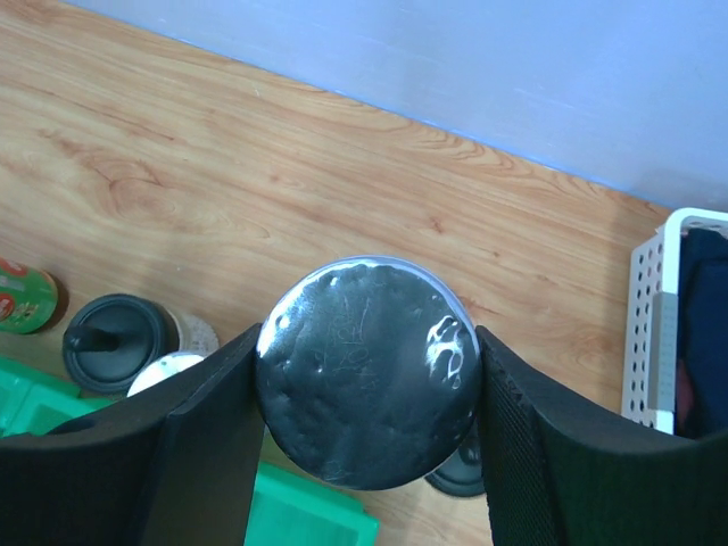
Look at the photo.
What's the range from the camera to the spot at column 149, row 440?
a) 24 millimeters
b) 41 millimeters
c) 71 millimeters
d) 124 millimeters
c
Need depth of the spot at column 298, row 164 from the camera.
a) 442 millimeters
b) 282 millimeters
a
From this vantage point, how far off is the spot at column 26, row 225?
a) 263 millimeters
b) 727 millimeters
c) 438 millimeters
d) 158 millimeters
c
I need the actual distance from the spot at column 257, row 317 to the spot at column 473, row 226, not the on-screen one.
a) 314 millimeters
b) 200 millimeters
b
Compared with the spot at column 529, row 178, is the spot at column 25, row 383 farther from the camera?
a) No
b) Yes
a
